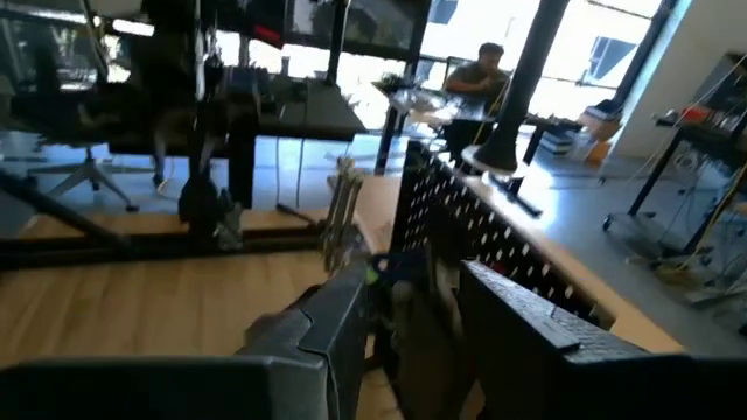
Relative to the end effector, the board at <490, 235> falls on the right.
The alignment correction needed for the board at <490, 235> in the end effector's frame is 9.1 cm right and 8.7 cm down.
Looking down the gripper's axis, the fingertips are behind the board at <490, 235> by 22.4 cm.
